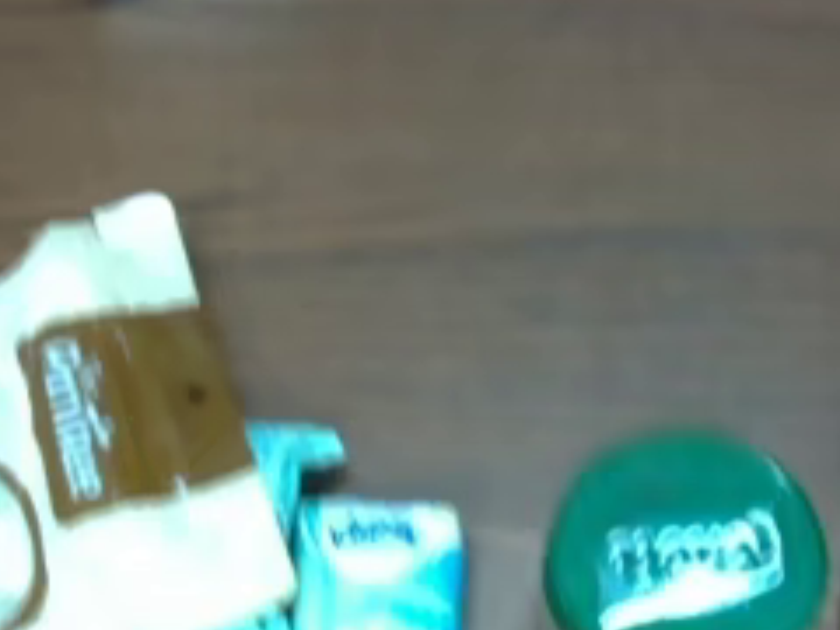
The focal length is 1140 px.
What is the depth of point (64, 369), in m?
0.368
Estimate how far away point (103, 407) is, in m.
0.362
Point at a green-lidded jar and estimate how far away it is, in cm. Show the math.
Pixel: (687, 565)
Edges: (544, 579), (824, 579)
Apparent size = 824 - 544 = 280 px
Real size ≈ 6.5 cm
Distance from the camera = focal length × real size / apparent size = 1140 × 6.5 / 280 = 26.5 cm
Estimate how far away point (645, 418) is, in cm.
37.6
